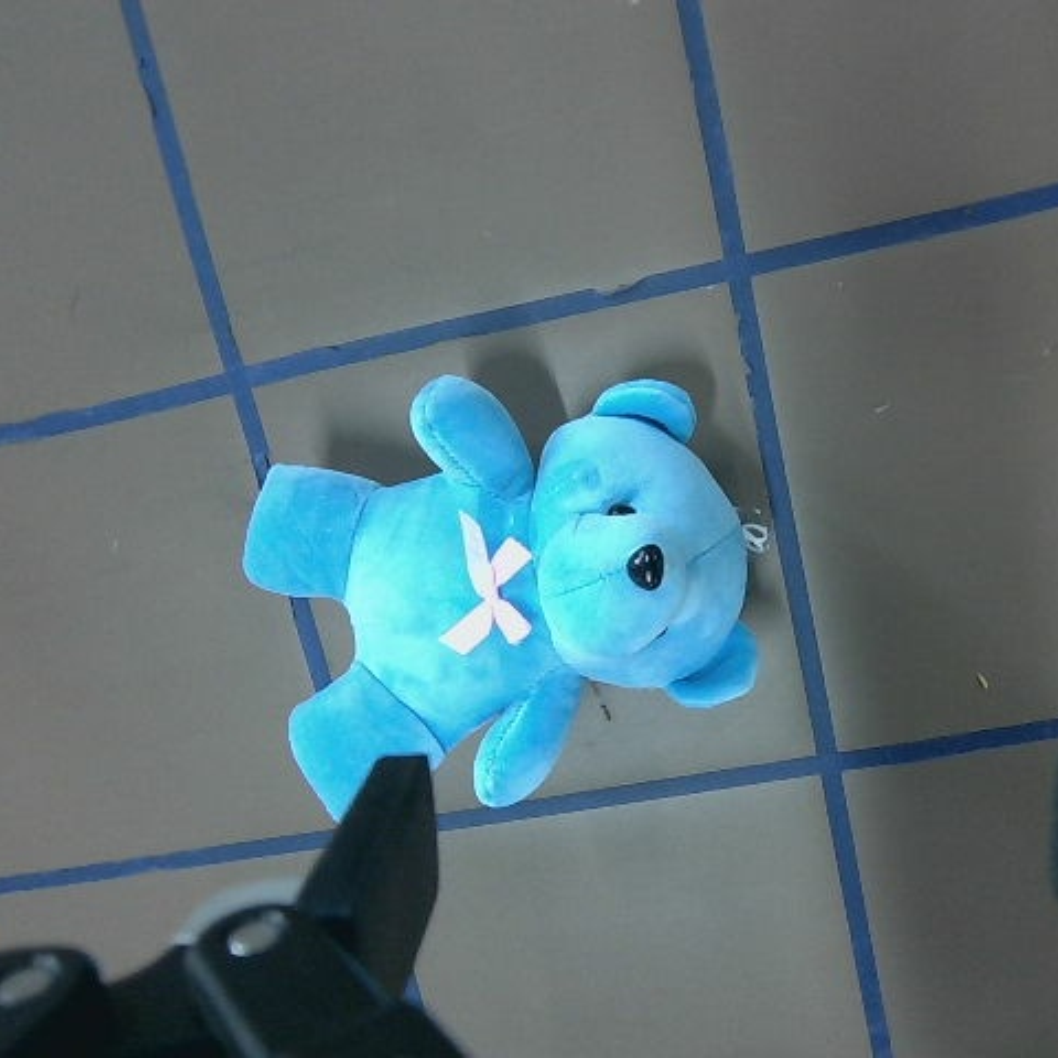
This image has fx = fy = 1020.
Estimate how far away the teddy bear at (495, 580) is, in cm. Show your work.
Actual size ~ 15.2 cm
Edges: (412, 404), (567, 730)
Size in the image = sqrt((567 - 412)**2 + (730 - 404)**2) = 361 px
Depth = focal length * actual size / size in the image = 1020 * 15.2 / 361 = 42.9 cm
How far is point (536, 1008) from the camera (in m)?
0.510
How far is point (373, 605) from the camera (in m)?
0.427
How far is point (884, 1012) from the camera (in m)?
0.492
